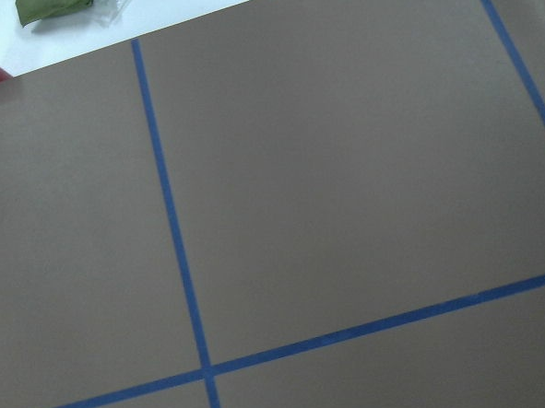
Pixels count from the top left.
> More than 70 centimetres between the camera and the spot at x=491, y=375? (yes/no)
no
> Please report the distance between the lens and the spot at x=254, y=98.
about 47.3 centimetres
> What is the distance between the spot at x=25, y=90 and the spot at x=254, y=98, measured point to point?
about 27.9 centimetres
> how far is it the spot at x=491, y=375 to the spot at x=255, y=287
about 22.7 centimetres
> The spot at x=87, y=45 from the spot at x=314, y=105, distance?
about 38.7 centimetres
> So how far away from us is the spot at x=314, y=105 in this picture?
about 46.2 centimetres
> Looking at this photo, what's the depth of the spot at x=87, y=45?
about 63.7 centimetres
